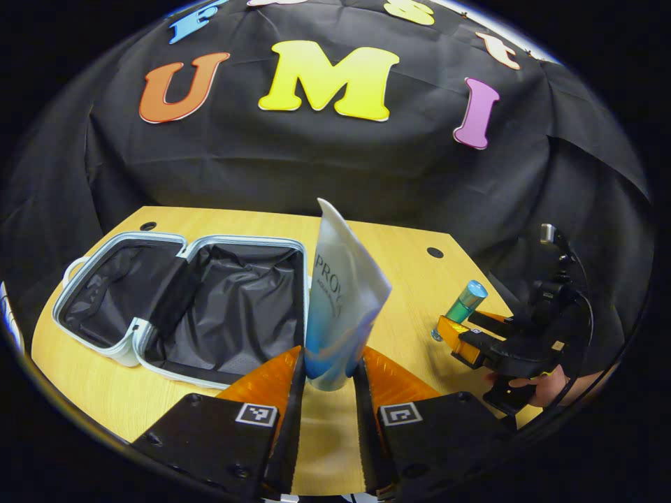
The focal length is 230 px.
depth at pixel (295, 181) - 58.8 cm.
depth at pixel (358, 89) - 42.3 cm.
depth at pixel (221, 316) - 29.0 cm.
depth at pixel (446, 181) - 59.7 cm.
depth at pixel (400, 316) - 37.2 cm.
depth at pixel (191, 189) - 56.3 cm.
